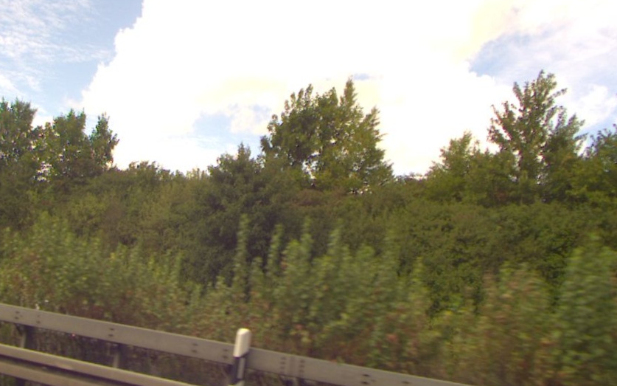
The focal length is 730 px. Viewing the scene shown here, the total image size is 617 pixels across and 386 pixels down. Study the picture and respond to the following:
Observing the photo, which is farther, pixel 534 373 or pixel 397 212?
pixel 397 212

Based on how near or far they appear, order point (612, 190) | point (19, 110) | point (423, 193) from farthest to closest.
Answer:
point (19, 110) > point (423, 193) > point (612, 190)

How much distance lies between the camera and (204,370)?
26.0 ft

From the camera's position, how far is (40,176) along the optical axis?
44.4 m

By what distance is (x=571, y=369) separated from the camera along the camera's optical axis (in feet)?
18.4

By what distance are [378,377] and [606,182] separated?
92.8 ft

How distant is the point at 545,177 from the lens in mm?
31460

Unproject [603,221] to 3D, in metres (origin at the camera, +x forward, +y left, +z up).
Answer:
(27.85, -10.21, -1.09)

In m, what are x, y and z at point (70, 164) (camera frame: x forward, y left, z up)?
(43.34, 14.50, 1.77)

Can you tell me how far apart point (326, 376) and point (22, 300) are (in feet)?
13.7

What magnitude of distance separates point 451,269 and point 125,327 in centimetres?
2194

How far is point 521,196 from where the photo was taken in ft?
107

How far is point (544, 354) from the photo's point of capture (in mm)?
5747

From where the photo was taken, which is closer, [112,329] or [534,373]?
[534,373]

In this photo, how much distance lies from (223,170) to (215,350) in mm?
24857

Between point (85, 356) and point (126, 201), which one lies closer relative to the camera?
point (85, 356)

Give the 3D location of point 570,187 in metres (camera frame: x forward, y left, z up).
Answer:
(34.27, -11.18, 0.11)

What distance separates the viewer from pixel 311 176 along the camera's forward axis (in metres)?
39.1

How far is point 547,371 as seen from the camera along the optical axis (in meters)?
5.75

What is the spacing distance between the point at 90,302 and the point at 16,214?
39807mm

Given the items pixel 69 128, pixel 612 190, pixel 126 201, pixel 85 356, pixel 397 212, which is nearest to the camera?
pixel 85 356

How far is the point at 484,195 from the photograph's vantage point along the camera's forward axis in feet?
104

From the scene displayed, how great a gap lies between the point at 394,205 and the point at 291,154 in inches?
275
